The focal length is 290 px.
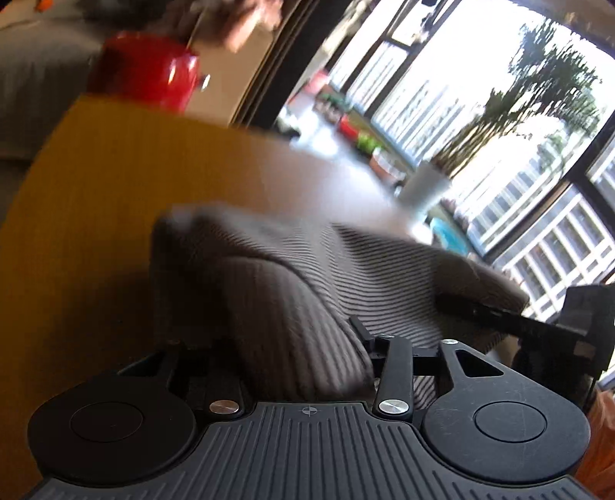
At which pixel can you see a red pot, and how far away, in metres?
(150,76), 0.402 metres

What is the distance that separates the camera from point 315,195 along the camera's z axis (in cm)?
37.4

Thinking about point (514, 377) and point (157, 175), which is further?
point (157, 175)

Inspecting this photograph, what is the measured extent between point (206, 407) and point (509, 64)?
2360 millimetres

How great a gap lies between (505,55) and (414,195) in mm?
1589

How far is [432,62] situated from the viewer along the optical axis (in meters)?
2.183

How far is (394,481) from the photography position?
0.127 ft

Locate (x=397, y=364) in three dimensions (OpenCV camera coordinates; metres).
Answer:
(0.027, 0.034, 0.081)

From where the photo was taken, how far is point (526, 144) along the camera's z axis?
1.497 metres

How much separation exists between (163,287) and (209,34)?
2.520 feet

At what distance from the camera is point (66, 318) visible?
4.91 inches

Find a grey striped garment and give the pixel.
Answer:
[307, 277]

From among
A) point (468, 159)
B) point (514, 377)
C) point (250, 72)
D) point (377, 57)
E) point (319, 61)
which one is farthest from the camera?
point (377, 57)

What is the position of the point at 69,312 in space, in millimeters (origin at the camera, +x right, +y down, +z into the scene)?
(-147, 36, 128)

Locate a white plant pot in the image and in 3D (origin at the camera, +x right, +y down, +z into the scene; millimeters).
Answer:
(423, 189), at (791, -448, 1831)

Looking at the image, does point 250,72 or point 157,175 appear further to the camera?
point 250,72

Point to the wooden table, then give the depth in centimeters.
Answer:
(115, 173), 21.5 centimeters

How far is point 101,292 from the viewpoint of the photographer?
0.150 metres

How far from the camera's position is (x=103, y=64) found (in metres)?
0.345

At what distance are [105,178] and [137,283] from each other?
115 millimetres

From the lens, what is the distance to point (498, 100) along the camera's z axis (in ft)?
4.804
